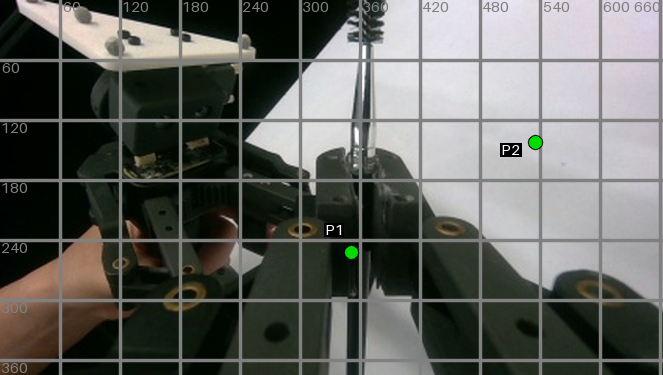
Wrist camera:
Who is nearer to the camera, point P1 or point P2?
point P1
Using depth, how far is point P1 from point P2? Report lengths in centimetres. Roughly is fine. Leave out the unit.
17
